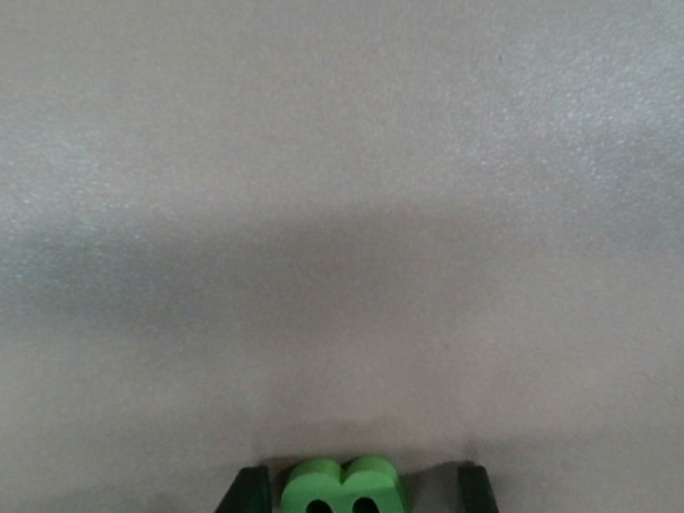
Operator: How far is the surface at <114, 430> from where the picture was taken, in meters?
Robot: Close to 0.161 meters.
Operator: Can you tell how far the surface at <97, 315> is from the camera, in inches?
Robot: 6.2 inches, roughly.
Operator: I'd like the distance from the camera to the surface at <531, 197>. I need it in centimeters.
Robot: Roughly 14.2 centimeters from the viewpoint.
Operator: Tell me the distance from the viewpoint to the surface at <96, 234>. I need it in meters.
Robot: Close to 0.156 meters.
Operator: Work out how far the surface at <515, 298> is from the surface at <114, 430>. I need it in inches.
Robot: Approximately 4.3 inches.
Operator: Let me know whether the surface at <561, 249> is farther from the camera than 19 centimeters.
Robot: No.
